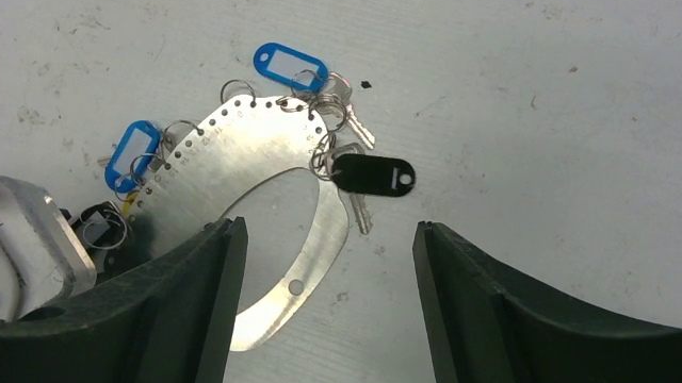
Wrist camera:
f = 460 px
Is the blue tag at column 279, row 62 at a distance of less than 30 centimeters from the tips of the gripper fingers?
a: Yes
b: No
a
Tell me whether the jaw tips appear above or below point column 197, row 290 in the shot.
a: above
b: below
a
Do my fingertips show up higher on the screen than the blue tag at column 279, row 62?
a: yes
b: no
b
